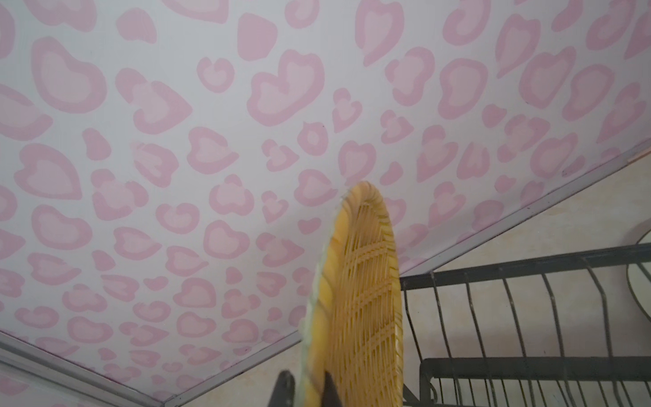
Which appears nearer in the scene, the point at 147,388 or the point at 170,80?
the point at 170,80

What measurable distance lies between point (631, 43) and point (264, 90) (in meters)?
0.482

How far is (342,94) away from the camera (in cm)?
38.4

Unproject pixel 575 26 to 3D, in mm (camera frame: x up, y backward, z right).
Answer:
(203, -405, 305)

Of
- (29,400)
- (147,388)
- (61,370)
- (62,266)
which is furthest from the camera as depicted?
(147,388)

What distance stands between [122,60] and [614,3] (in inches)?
22.80

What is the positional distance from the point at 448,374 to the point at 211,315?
39.3 centimetres

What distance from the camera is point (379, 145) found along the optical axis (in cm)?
43.1

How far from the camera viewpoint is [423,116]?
42.3 centimetres

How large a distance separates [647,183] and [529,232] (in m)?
0.157

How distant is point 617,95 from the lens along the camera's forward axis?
47.2 centimetres

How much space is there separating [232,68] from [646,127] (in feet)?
2.066

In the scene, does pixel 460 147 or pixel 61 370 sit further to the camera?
pixel 61 370

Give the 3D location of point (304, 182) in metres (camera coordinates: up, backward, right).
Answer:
(0.028, -0.435, -0.033)

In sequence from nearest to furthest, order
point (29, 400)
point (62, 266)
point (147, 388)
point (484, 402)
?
1. point (484, 402)
2. point (62, 266)
3. point (29, 400)
4. point (147, 388)

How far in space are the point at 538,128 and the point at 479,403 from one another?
14.51 inches

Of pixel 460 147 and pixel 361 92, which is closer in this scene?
pixel 361 92

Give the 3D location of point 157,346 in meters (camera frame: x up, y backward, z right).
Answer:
(-0.259, -0.542, -0.327)

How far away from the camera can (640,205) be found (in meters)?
0.452

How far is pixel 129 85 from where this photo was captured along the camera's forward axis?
0.326 metres

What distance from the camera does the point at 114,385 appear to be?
563 millimetres

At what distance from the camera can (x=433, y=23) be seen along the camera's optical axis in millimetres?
367

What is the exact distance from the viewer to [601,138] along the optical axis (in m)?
0.507
